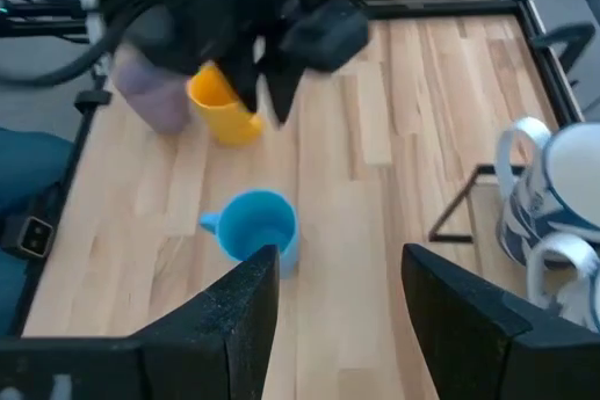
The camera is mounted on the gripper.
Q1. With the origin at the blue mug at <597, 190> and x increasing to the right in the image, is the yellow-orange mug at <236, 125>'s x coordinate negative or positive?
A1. negative

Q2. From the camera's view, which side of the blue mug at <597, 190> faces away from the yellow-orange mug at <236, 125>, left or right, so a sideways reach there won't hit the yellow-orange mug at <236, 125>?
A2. right

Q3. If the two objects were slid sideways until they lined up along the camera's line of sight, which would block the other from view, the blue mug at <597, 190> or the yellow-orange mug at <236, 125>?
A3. the blue mug

